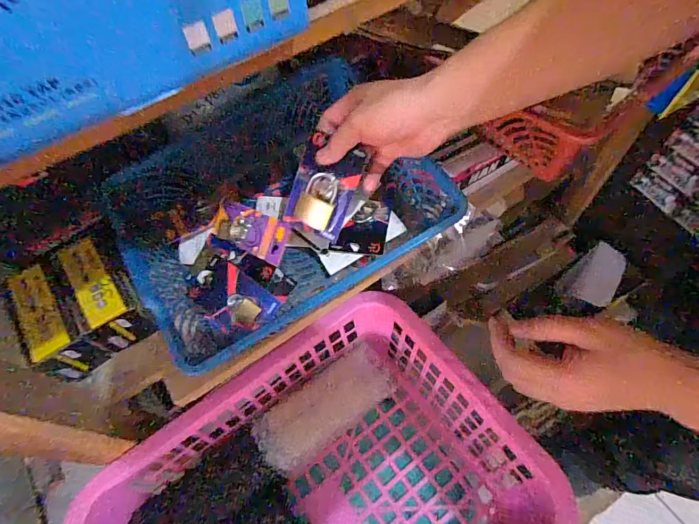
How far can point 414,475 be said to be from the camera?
49.9 cm

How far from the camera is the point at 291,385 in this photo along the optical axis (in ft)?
1.632

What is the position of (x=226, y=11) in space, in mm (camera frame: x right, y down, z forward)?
(-59, -120, 191)

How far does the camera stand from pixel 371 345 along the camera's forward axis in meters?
0.541

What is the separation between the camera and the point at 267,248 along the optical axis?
408mm

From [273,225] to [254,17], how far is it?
0.224 metres

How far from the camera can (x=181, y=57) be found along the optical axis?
7.59 inches

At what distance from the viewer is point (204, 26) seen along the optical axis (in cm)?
18.9

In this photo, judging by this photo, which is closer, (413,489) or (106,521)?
(106,521)

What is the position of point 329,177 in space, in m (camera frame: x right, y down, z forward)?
(-0.019, -0.077, 0.365)

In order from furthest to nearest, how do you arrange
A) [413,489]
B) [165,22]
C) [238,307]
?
[413,489] > [238,307] > [165,22]

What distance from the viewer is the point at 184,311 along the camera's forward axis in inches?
15.64

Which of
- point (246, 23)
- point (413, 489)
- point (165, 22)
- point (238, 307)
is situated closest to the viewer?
point (165, 22)

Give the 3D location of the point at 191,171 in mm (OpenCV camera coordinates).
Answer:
(-173, -100, 439)

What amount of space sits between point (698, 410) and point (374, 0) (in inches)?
13.54

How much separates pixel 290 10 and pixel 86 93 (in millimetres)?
108

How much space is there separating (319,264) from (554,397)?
0.815ft

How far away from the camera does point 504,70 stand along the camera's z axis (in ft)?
0.960

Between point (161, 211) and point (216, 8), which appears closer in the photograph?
point (216, 8)

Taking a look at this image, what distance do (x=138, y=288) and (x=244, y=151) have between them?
184 mm

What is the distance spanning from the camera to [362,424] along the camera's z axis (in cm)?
52.7

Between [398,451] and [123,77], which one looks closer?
[123,77]

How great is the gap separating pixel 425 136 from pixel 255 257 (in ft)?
0.668
